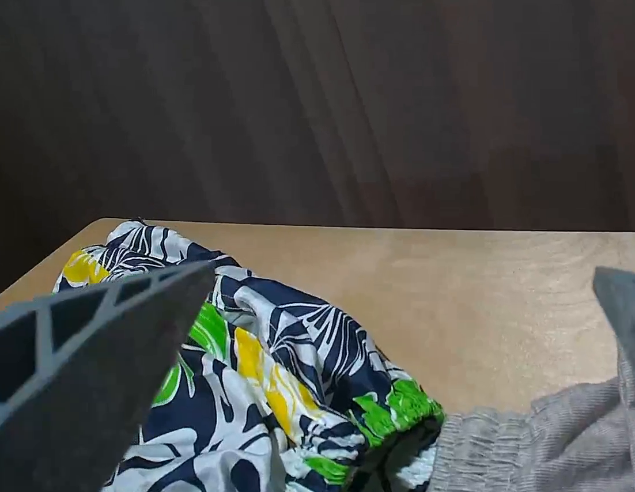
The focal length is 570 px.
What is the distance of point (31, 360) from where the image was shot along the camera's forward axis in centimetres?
8.5

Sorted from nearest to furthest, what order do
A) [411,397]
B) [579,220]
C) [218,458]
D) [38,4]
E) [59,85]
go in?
1. [218,458]
2. [411,397]
3. [579,220]
4. [38,4]
5. [59,85]

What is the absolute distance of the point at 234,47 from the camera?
1182 mm

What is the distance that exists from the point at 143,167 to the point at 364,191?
2.388 feet

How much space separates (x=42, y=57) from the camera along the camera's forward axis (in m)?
1.600

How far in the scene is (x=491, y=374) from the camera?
1.123ft

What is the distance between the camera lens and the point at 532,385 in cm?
32.3

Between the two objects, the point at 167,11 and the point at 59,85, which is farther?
the point at 59,85

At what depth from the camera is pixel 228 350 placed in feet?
1.183

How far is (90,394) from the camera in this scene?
3.31 inches

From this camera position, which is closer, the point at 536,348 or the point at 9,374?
the point at 9,374

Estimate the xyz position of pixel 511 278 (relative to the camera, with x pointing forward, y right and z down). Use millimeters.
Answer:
(398, 136, 28)

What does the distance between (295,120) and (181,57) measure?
1.053 feet

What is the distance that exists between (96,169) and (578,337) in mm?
1710

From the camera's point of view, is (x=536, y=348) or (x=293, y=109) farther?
(x=293, y=109)

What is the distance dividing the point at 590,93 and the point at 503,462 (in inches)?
29.54

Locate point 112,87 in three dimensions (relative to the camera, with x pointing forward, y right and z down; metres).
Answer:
(1.495, -0.559, -0.403)

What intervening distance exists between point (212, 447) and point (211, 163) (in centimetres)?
122.7

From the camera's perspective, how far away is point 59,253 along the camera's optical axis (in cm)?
72.7

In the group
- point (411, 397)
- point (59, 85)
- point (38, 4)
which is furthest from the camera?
point (59, 85)

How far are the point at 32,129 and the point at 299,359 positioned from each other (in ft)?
6.123

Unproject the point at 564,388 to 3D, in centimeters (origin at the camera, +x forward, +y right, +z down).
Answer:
(31.2, 13.5, 8.3)

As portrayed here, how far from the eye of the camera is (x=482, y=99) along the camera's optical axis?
0.954 m
